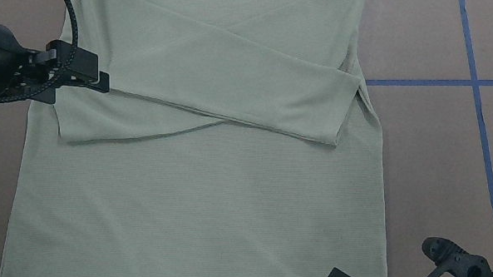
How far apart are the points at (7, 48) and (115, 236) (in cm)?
34.8
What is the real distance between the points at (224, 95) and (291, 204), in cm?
19.5
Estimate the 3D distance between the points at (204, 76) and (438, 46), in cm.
37.8
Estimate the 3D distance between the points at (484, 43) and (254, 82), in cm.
37.6
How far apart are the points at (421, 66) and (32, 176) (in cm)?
61.4
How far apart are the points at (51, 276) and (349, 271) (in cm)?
40.6
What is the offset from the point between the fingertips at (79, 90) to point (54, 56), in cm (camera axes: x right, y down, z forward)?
0.8, -1.9, -11.9
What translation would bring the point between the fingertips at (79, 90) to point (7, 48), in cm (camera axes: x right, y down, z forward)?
-3.1, -2.4, -13.3
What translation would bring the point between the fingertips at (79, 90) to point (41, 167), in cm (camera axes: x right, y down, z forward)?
-10.4, 9.3, 18.3
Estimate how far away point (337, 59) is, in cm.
89.0
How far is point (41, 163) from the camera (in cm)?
85.0
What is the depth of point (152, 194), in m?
0.829
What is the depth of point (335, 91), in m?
0.882
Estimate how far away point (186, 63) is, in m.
0.901
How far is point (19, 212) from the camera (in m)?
0.815
